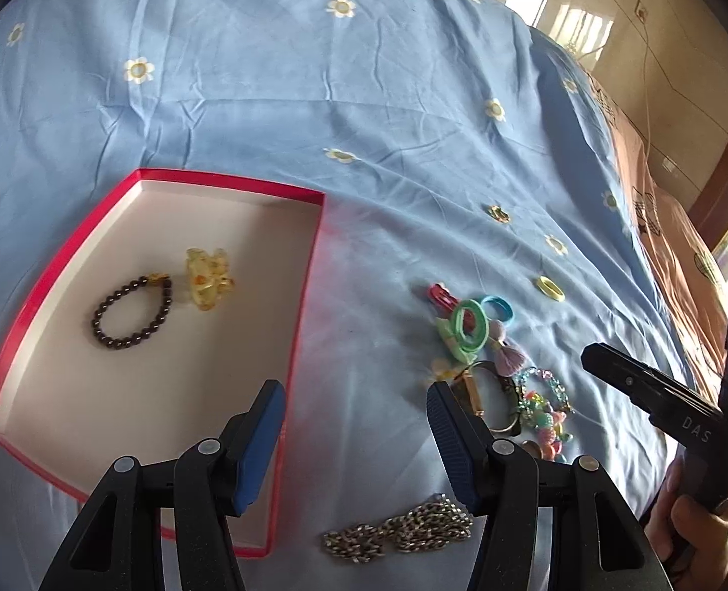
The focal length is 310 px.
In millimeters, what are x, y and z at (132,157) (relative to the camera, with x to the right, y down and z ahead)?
(-296, -184, 286)

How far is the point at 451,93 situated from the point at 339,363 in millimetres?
494

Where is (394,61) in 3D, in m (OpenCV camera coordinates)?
(0.051, -0.381, 0.396)

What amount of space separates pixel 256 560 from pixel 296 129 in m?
0.452

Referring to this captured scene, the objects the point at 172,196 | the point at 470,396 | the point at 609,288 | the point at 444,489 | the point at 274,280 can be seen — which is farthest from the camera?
the point at 609,288

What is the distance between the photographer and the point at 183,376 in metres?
0.162

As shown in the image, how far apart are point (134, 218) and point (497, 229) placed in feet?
1.265

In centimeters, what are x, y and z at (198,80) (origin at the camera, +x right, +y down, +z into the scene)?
(-22.4, -30.2, 30.4)

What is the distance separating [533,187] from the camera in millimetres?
497

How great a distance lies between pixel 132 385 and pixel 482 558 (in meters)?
0.197

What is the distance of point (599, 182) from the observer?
482 mm

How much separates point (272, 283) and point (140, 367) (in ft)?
0.378

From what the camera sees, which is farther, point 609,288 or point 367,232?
point 609,288

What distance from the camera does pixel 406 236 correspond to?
292mm

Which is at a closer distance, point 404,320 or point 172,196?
point 404,320

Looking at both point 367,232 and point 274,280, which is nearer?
point 274,280

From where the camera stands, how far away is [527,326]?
26.5cm

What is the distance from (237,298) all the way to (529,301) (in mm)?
268

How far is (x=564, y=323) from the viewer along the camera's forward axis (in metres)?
0.282

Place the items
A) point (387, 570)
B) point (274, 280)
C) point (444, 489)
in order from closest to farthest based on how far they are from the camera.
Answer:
1. point (387, 570)
2. point (444, 489)
3. point (274, 280)

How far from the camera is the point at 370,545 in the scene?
0.126 metres

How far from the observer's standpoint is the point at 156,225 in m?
0.231

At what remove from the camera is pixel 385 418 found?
0.180 meters
